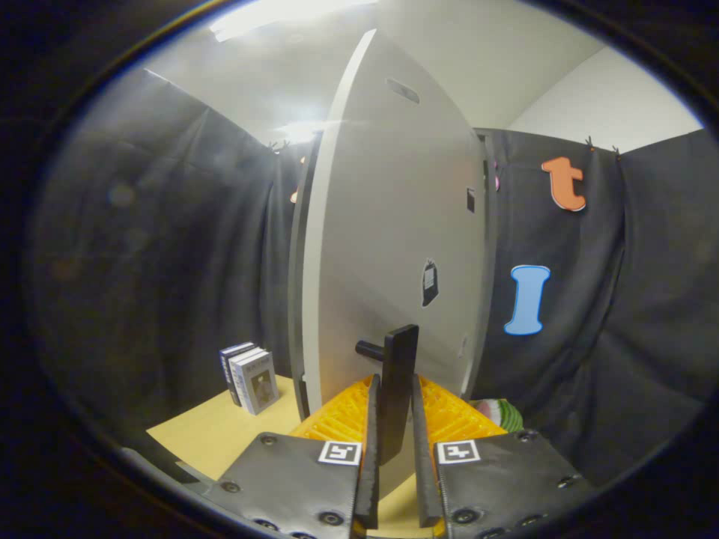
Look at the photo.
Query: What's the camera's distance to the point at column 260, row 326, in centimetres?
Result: 106.0 cm
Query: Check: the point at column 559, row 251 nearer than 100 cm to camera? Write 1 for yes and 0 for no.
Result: 1
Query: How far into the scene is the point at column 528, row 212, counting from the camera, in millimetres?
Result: 688 mm
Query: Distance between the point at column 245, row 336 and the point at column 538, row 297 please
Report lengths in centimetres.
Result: 120.4 cm
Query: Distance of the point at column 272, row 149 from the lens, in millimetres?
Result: 1047 mm
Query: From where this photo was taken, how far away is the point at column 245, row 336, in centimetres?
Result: 97.9 cm
